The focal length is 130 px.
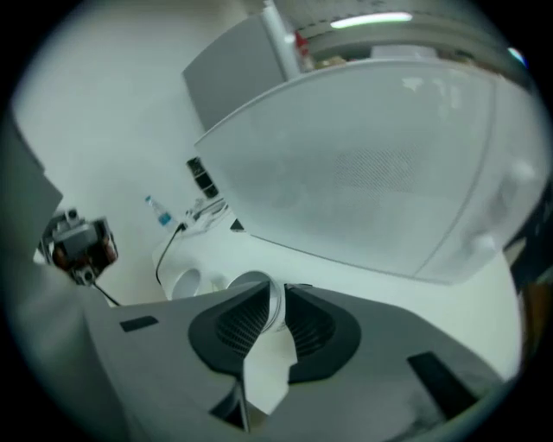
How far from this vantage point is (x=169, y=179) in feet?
1.912

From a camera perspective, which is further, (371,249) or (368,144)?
(371,249)

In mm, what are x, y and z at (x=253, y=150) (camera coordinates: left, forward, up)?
(28, 143, 82)

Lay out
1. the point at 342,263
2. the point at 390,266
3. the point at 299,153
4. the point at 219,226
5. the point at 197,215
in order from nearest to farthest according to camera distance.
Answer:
the point at 299,153, the point at 390,266, the point at 342,263, the point at 219,226, the point at 197,215

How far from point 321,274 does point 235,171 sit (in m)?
0.224

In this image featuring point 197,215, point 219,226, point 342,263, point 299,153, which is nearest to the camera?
point 299,153

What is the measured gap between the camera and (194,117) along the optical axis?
602 mm

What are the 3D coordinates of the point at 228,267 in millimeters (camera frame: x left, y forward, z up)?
(120, 299, -118)

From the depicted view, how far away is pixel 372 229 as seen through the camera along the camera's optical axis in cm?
12.5

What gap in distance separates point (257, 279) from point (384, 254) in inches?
6.78

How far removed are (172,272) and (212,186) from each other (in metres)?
0.544

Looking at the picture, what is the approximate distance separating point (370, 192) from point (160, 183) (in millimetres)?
856

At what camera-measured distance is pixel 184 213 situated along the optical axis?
67.2 cm

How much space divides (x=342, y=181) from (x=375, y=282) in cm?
17.2

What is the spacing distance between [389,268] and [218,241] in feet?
1.410

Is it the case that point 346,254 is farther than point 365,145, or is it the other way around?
point 346,254

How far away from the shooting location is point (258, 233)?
304 mm

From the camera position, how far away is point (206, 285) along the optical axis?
0.635 ft

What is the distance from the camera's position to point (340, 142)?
0.089 meters

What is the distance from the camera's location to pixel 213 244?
38.9 cm

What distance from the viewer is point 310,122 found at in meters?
0.090

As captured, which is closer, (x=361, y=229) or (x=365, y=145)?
(x=365, y=145)

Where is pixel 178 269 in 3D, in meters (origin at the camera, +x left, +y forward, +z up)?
(0.330, 0.357, -0.169)
